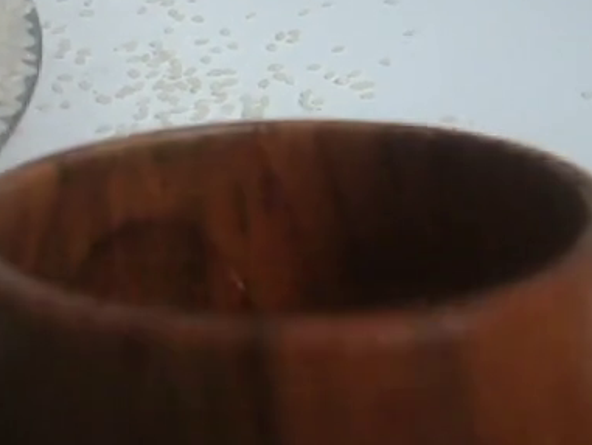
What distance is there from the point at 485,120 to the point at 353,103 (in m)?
0.042

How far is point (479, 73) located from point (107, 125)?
0.430 feet

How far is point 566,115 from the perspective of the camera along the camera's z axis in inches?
10.09

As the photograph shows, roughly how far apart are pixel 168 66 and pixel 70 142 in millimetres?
50

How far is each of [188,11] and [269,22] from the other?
0.098 feet

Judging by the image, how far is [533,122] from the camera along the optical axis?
251mm

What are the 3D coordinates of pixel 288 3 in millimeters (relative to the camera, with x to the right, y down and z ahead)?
(-3, -84, 290)

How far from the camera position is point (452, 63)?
0.274 meters

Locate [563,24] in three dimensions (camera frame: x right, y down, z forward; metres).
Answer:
(0.105, -0.078, 0.305)

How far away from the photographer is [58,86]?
23.0cm

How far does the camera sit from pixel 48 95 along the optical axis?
226 millimetres

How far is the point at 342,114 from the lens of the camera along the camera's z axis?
0.789 ft

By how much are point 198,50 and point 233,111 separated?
3.6cm

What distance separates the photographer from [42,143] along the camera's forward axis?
0.687ft

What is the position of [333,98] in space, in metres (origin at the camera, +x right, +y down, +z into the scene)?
(0.012, -0.040, 0.247)

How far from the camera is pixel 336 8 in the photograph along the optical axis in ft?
0.962

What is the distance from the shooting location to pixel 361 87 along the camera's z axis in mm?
254
